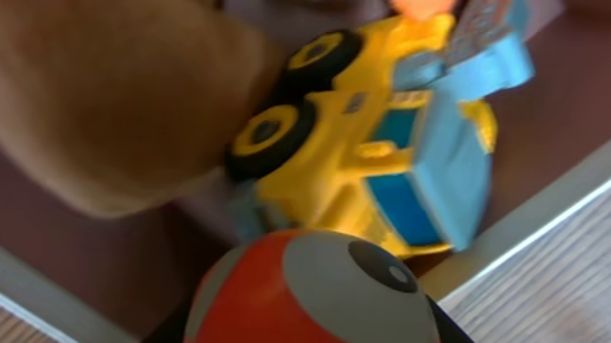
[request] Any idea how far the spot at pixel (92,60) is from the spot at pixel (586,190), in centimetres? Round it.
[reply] 13cm
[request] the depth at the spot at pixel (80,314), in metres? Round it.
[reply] 0.14m
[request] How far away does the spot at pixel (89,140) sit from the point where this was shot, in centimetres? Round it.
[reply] 11cm
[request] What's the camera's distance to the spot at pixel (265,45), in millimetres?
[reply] 146mm
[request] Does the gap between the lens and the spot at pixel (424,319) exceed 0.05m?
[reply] yes
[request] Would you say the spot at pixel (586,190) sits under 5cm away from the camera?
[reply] no
